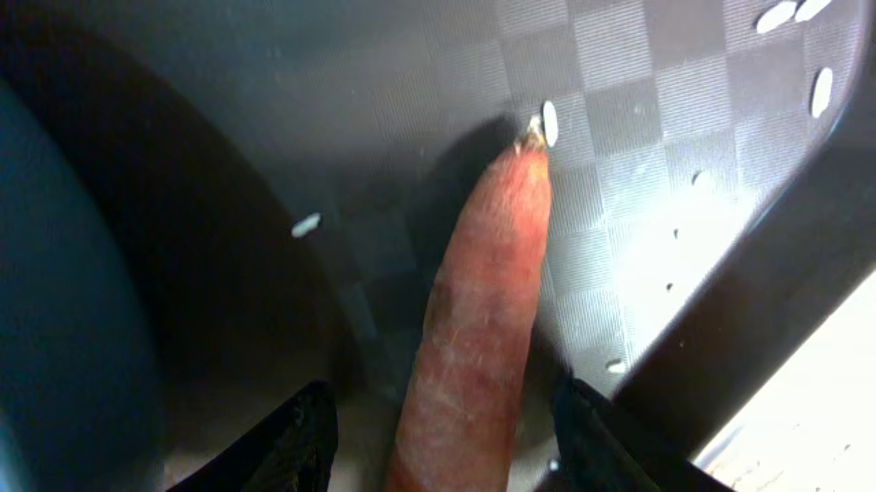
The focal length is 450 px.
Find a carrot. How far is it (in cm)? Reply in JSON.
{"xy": [460, 410], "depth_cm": 7.3}
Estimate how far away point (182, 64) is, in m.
0.082
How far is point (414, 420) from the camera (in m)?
0.078
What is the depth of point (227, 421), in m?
0.103
